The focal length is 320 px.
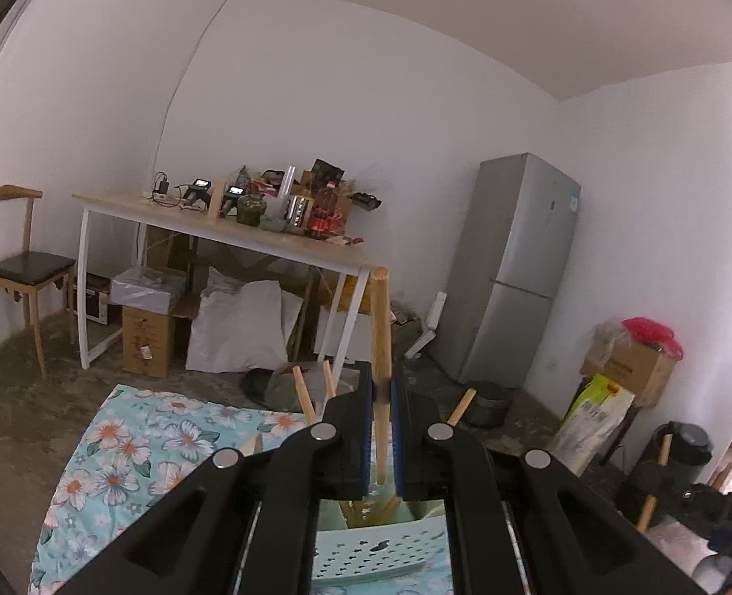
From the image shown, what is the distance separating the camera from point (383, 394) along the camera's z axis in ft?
0.363

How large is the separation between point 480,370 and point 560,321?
0.714m

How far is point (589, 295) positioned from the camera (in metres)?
1.755

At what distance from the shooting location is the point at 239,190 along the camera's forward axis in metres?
1.345

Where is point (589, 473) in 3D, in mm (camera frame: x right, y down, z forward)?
(1174, 950, 1158)

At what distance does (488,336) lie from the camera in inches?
76.61

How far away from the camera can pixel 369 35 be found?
1.877 m

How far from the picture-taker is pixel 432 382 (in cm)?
199.3

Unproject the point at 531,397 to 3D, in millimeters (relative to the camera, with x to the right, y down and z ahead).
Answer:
(1256, 769, 2073)

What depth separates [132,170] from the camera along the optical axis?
165.3 cm

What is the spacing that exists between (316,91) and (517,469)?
2483mm

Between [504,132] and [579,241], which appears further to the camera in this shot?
[504,132]

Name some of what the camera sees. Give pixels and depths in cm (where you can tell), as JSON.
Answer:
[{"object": "wooden chopstick", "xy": [380, 336]}, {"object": "pale green perforated utensil holder", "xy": [375, 552], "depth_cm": 19.8}, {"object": "grey refrigerator", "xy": [523, 271], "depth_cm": 187.1}]

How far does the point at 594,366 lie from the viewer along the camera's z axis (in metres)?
1.286

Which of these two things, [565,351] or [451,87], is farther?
[451,87]

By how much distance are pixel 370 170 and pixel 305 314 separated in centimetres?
111.0

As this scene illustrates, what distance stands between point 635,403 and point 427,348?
1.627 meters
